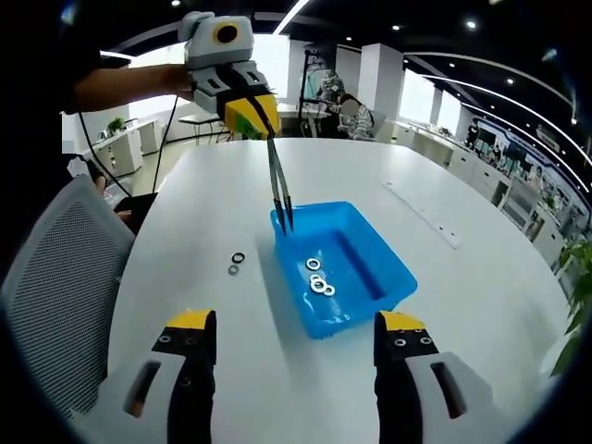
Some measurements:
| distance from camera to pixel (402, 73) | 2846mm. |
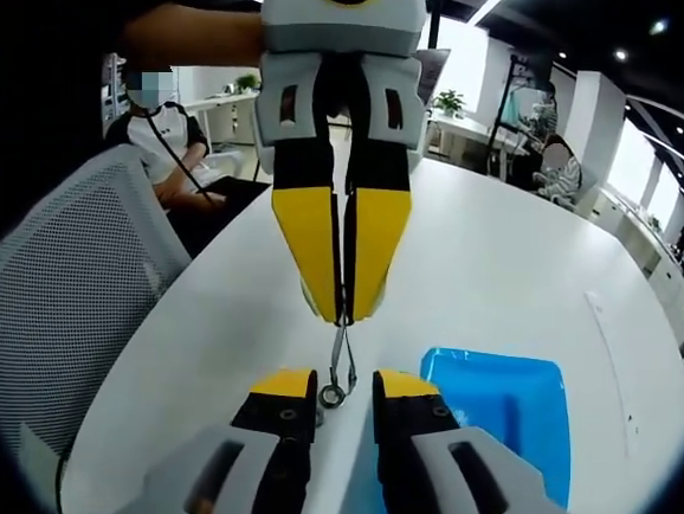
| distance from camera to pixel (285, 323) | 208mm. |
